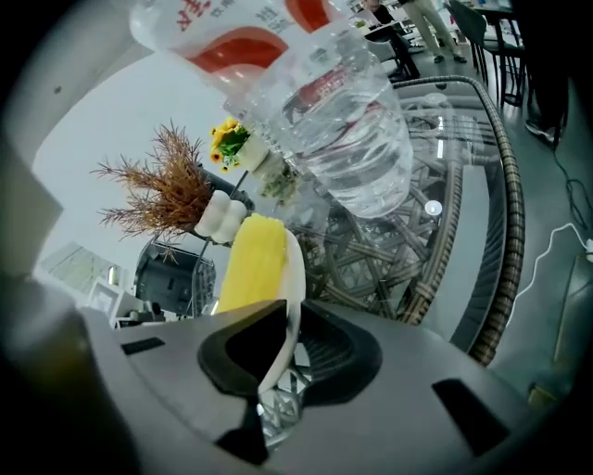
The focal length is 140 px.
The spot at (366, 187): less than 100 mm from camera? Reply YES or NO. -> YES.
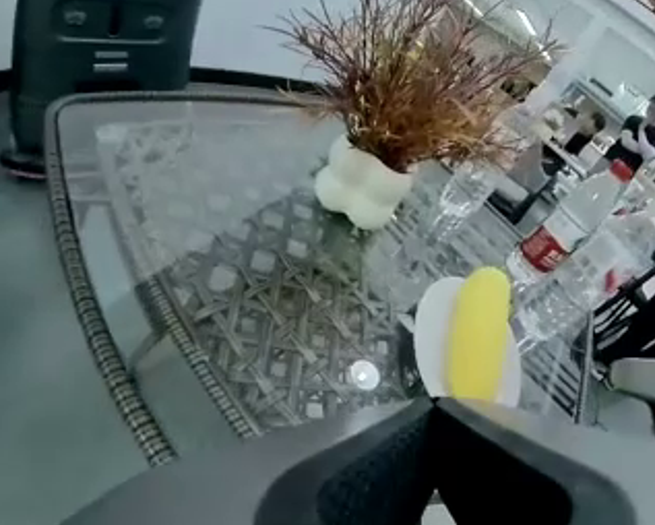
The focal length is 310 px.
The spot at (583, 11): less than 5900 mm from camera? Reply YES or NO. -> YES.
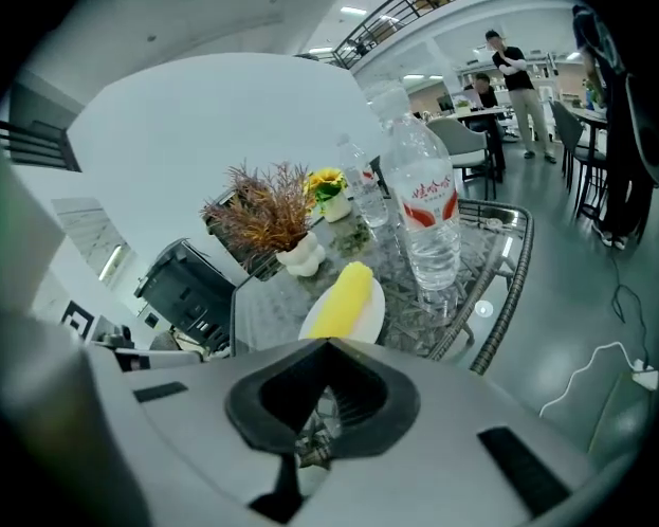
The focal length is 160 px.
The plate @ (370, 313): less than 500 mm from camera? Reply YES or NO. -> YES.
